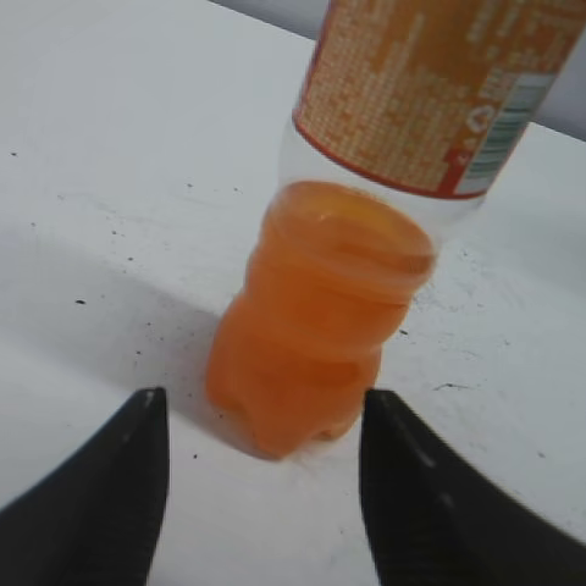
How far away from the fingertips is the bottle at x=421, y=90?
Close to 3.3 inches.

